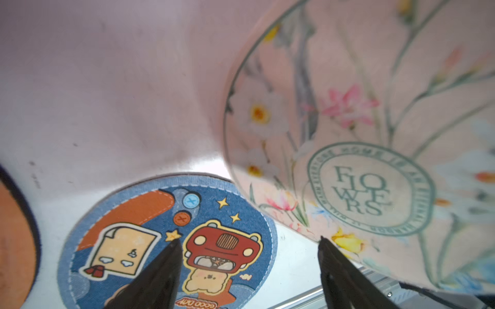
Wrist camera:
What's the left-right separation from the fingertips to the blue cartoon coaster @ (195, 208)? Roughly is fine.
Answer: 4 cm to the left
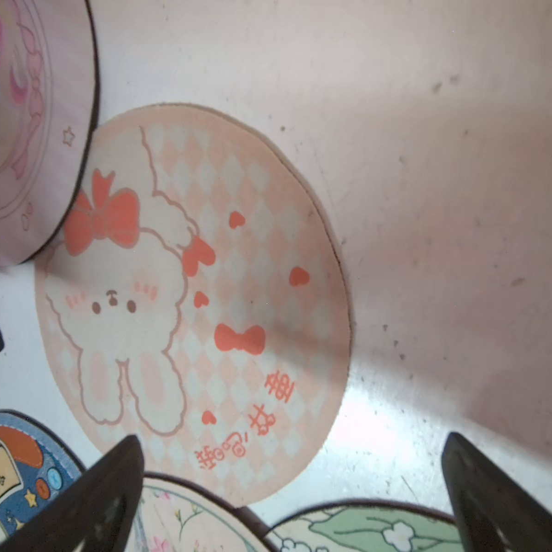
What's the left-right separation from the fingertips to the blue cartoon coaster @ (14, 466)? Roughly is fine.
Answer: 19 cm to the left
